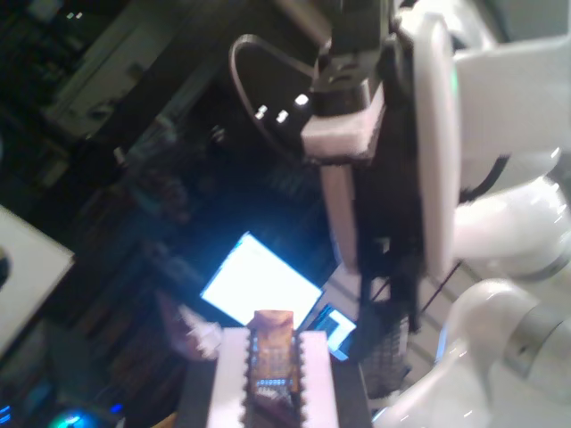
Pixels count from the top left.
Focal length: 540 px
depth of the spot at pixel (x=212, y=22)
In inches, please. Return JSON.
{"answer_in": 90.0}
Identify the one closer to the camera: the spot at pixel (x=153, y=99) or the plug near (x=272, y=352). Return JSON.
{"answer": "plug near (x=272, y=352)"}
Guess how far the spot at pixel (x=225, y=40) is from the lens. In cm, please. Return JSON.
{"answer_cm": 231.9}
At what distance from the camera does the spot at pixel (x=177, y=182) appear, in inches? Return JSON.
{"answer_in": 93.9}
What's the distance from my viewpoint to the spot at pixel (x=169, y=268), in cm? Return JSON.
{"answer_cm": 234.8}
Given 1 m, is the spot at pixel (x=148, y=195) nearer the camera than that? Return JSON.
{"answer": false}
